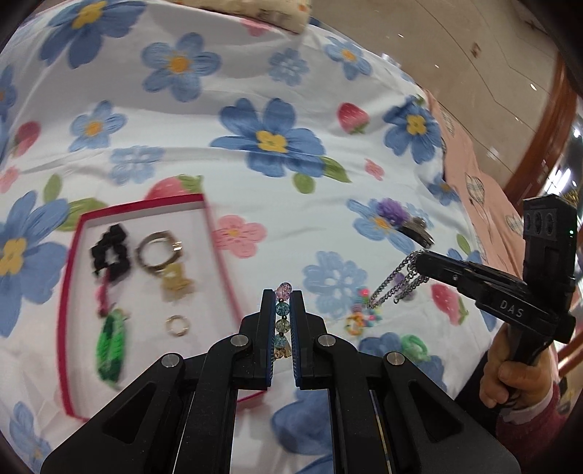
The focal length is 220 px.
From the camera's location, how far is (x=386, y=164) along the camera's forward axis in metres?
0.624

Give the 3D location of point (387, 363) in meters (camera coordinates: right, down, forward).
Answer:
(0.037, 0.043, 0.063)

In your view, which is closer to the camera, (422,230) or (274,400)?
(274,400)

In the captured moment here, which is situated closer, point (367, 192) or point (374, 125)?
point (367, 192)

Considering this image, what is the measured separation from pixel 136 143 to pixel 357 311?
1.620ft

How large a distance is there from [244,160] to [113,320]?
0.361 metres

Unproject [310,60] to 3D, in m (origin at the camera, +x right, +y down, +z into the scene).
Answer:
(0.078, -0.472, 0.449)

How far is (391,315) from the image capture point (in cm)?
28.5

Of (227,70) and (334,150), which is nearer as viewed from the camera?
(227,70)

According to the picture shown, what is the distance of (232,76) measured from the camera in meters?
0.412

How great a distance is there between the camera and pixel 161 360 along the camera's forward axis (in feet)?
0.207

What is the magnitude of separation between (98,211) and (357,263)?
0.410m

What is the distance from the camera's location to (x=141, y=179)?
1.113ft

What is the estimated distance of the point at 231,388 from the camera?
6.0 centimetres

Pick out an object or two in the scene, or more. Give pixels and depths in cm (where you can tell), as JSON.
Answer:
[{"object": "black flower scrunchie", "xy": [109, 251], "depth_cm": 22.9}, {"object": "small gold ring", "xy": [176, 325]}, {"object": "chain", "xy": [396, 284]}, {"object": "green ring", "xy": [415, 346]}, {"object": "red-rimmed white box", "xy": [142, 208], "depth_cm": 29.0}, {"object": "pastel bead bracelet", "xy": [283, 310]}]

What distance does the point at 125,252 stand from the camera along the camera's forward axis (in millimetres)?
233

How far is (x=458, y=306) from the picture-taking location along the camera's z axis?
0.324 meters

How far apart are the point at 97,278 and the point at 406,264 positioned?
1.146 ft
